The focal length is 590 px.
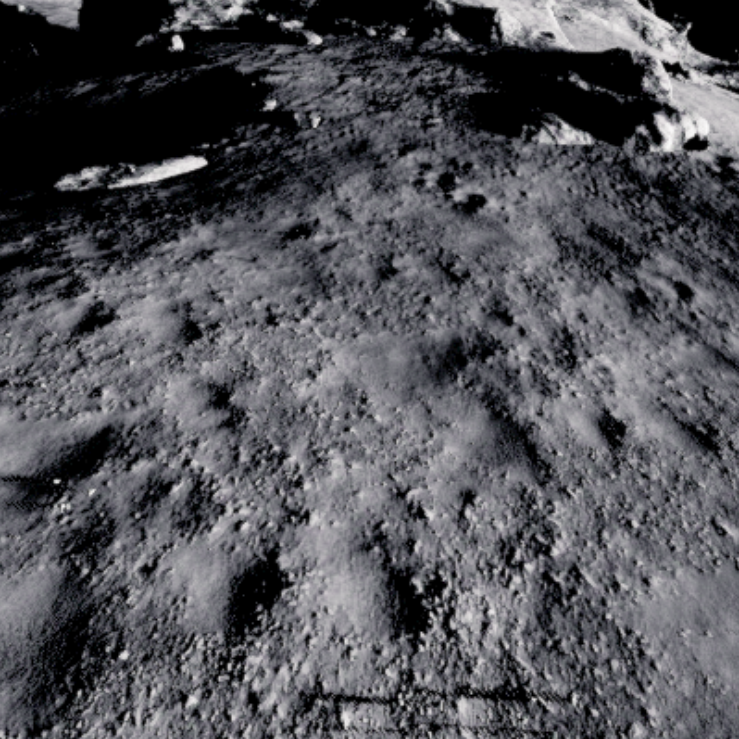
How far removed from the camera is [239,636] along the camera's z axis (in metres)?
3.82

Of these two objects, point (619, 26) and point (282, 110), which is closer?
point (282, 110)

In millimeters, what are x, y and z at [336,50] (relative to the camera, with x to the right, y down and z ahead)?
(-1360, -13139, 24090)

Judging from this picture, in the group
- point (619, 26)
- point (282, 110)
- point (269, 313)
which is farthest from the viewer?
point (619, 26)

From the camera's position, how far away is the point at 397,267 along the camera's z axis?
30.2 ft

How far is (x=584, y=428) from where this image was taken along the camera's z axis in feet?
20.6

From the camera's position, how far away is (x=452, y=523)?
4904mm

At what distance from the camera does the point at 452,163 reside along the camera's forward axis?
46.7 feet

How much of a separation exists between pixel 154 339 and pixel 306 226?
14.2 feet

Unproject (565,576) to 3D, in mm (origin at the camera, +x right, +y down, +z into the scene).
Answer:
(1521, 1597, 4606)

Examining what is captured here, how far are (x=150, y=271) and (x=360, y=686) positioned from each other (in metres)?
6.20

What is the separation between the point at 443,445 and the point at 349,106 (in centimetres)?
1444

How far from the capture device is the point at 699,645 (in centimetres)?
419

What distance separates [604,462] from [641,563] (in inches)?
50.2

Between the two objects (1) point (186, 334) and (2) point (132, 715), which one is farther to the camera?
(1) point (186, 334)

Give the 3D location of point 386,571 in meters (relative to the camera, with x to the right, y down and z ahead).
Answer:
(0.13, 1.48, 4.40)

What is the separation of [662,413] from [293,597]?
4.81 meters

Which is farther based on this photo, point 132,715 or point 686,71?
point 686,71

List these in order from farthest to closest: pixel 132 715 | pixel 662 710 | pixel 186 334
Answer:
1. pixel 186 334
2. pixel 662 710
3. pixel 132 715

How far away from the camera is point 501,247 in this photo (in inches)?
410

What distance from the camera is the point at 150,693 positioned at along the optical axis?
11.3 ft

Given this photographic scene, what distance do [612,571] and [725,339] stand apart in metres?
5.59

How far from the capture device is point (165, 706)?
341 cm
